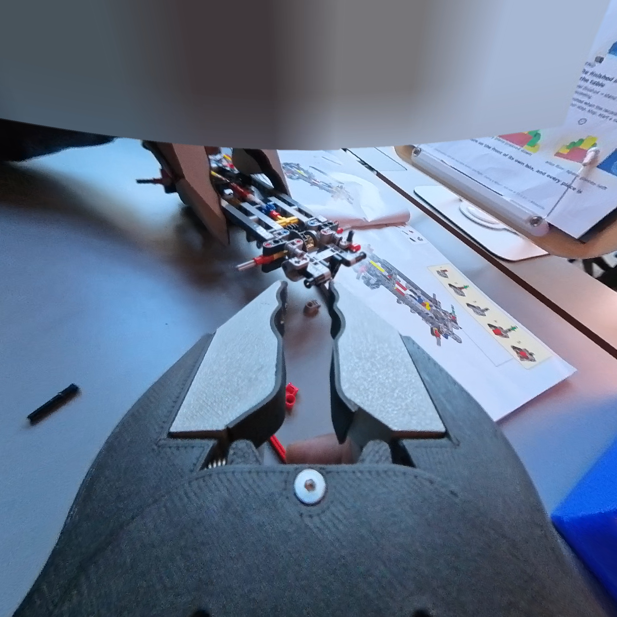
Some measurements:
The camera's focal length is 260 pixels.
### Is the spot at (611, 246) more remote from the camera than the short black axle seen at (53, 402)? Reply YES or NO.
YES.

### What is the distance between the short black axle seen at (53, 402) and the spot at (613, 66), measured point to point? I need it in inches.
23.4

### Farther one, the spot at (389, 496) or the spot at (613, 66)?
spot at (613, 66)

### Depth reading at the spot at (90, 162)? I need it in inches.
12.8

